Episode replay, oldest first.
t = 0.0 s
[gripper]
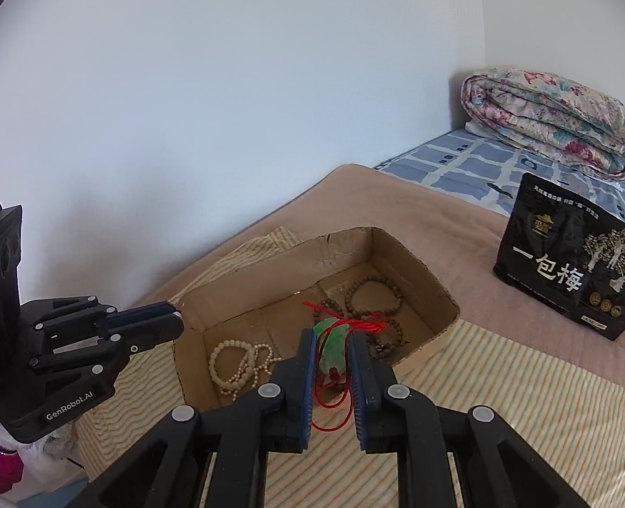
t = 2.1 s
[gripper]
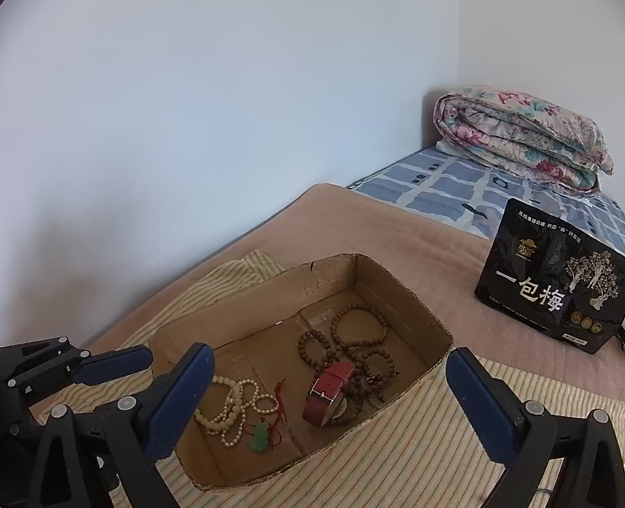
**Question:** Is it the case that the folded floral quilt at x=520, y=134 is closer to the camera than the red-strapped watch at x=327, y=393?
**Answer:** no

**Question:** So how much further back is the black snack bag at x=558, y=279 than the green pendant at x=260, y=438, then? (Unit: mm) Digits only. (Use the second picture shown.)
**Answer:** 46

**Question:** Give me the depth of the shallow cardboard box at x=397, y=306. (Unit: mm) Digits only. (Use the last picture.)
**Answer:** 299

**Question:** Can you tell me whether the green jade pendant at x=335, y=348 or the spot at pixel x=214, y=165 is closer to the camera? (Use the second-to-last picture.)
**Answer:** green jade pendant at x=335, y=348

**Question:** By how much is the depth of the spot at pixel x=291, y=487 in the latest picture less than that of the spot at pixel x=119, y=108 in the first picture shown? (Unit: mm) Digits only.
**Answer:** 93

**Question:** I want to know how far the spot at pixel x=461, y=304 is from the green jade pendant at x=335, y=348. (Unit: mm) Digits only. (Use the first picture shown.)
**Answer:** 257

